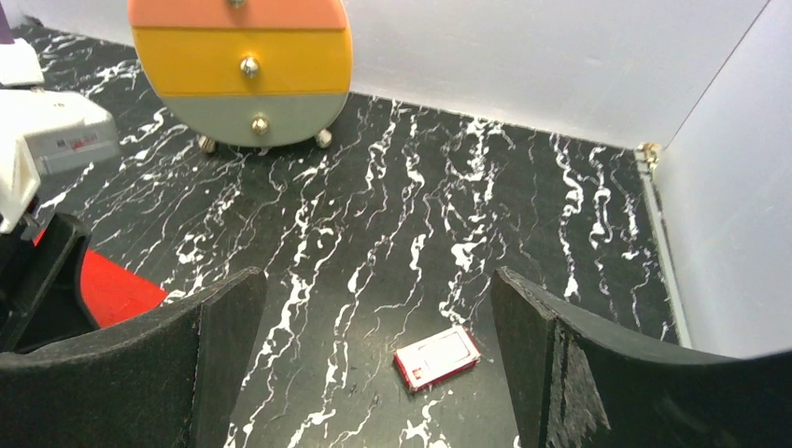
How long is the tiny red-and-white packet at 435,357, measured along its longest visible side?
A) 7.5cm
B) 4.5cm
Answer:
A
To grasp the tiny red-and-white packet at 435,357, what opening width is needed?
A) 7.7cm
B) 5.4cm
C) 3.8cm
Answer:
C
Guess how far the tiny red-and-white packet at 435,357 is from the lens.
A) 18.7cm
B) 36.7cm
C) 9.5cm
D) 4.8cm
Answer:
B
